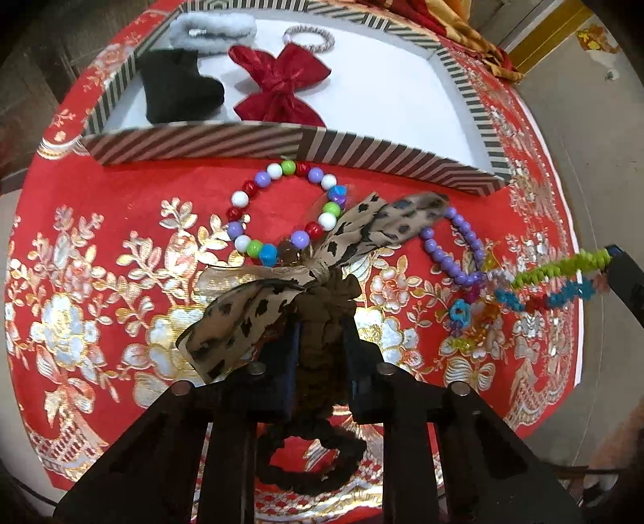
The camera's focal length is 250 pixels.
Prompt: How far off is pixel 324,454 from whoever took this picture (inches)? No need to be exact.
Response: 5 in.

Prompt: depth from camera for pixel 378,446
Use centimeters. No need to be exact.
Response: 13 cm.

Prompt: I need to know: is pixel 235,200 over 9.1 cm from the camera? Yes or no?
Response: Yes.

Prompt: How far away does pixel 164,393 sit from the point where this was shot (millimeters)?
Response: 61 mm.

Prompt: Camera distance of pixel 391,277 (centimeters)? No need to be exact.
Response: 15 cm.

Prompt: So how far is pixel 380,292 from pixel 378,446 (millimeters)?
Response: 106 mm.

